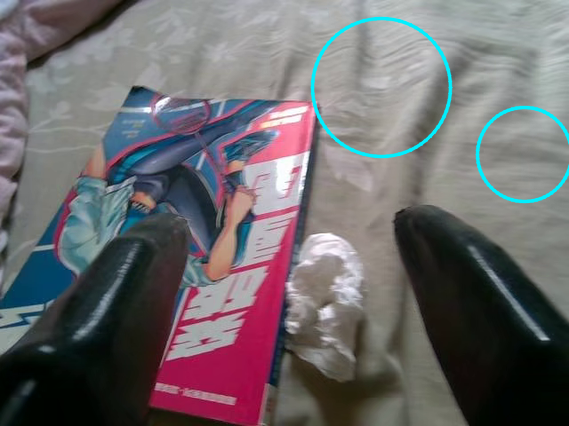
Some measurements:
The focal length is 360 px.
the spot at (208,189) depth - 206 mm
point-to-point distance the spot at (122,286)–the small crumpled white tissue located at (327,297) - 107 mm
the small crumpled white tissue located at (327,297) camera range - 155 mm
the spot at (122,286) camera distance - 62 mm
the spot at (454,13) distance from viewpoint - 316 mm
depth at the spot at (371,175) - 216 mm
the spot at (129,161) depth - 223 mm
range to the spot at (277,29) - 317 mm
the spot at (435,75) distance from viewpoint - 267 mm
